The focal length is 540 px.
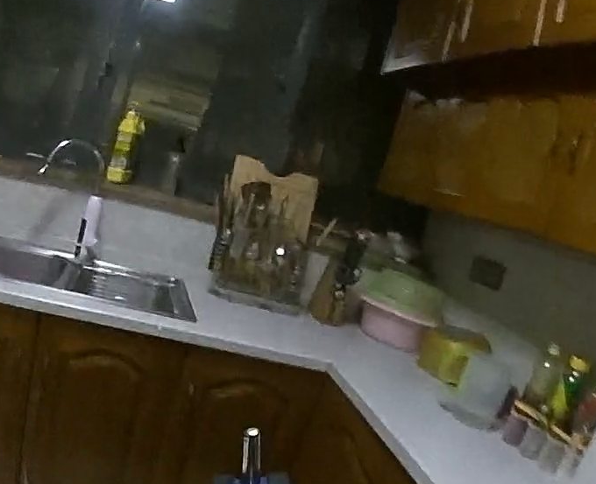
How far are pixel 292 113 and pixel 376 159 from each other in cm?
36.9

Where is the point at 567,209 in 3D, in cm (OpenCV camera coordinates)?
(58.3, -9.3, 107.5)

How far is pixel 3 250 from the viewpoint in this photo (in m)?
1.434

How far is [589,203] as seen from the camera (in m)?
1.017

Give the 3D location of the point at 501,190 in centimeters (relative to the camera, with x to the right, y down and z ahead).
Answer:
(51.6, -14.7, 131.2)

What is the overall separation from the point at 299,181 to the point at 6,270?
0.920 meters

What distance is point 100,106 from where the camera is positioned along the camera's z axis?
174.2cm

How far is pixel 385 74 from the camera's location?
189.6 centimetres

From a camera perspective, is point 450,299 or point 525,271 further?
point 450,299

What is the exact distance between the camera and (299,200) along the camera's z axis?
1.683 m

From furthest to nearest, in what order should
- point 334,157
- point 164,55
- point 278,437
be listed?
point 334,157, point 164,55, point 278,437

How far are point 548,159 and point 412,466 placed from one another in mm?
767

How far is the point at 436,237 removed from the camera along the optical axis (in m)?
2.065

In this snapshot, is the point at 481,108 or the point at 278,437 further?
the point at 481,108

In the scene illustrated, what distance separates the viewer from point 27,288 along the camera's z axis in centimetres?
114.3

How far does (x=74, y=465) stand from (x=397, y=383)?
2.780ft

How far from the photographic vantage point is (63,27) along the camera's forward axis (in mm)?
1679

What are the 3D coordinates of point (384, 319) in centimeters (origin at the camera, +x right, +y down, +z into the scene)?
(27.6, 24.2, 170.3)

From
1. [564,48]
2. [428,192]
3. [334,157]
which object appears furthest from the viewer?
[334,157]

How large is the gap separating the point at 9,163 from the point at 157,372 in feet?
2.857

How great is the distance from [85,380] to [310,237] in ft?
2.646

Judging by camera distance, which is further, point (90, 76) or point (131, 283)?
point (90, 76)

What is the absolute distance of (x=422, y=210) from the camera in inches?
84.49
